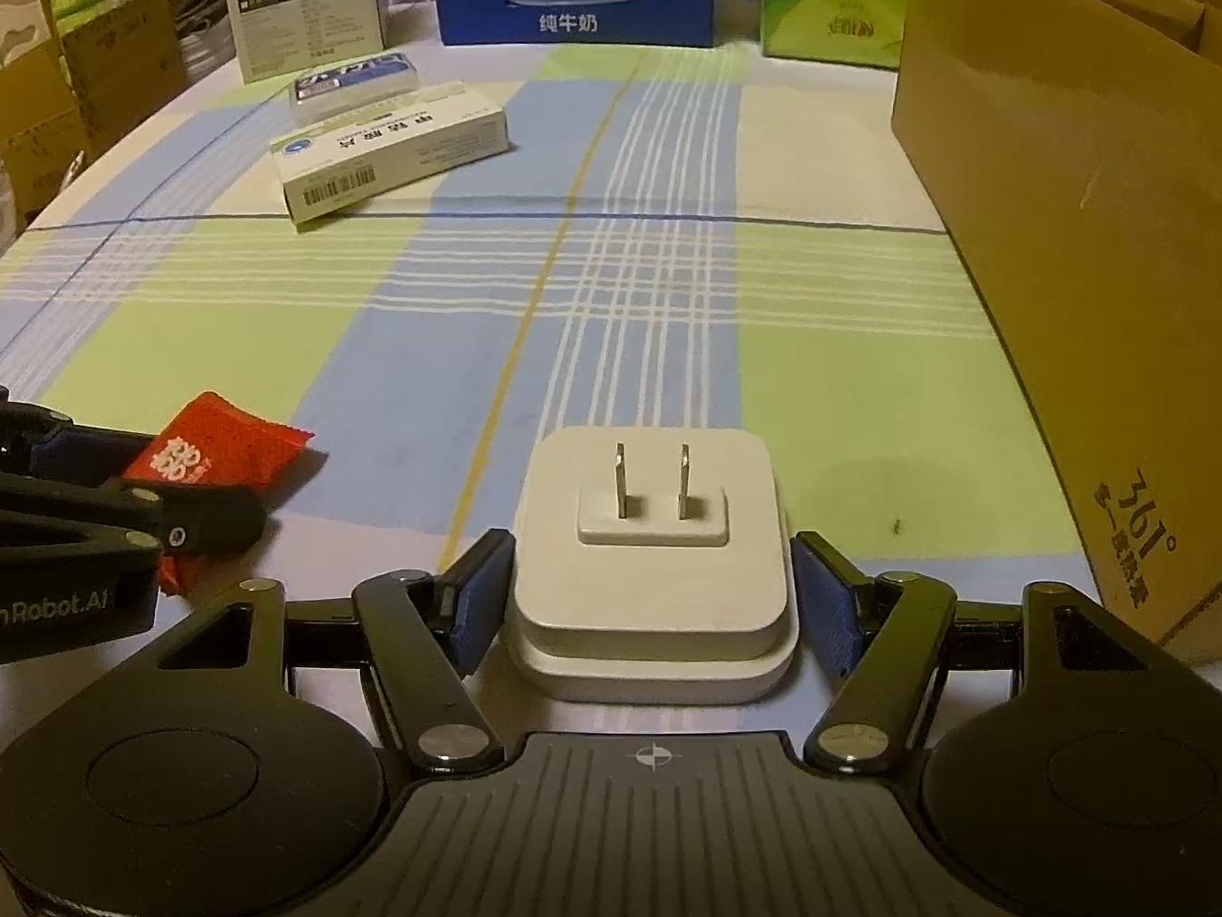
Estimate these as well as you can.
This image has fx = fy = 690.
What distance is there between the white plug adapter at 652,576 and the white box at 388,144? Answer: 0.270 m
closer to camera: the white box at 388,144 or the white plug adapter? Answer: the white plug adapter
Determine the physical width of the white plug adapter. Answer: 0.051 m
